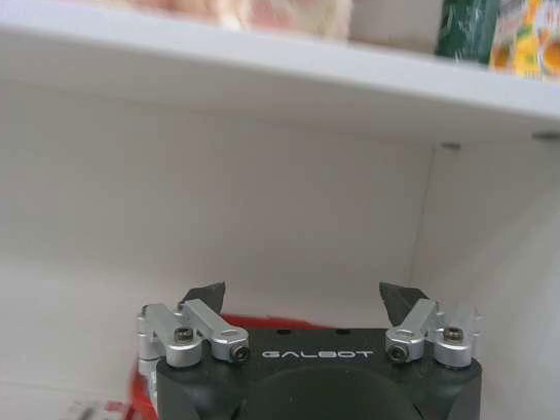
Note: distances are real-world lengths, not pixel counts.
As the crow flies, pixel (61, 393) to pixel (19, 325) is 8.9 cm.
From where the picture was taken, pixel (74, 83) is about 34.0 cm away.
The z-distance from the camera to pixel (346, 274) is 44.8 cm.
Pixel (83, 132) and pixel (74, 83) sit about 9.0 cm from each other.
